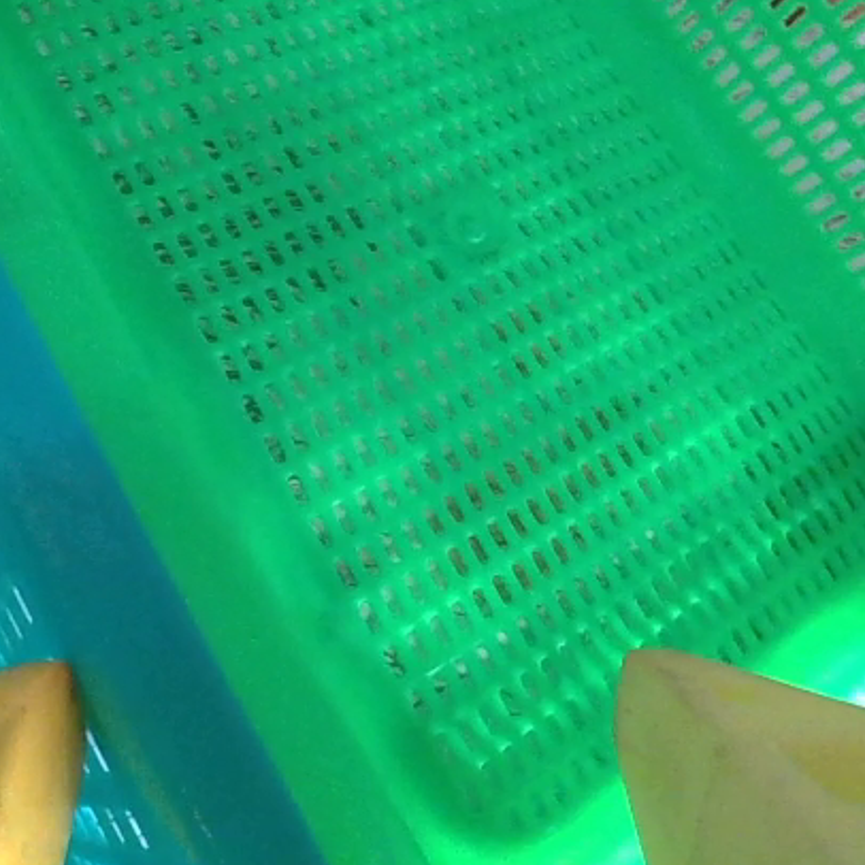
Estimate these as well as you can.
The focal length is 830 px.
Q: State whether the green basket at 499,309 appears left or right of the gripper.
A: right
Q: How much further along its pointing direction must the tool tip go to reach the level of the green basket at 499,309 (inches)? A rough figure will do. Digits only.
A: 6
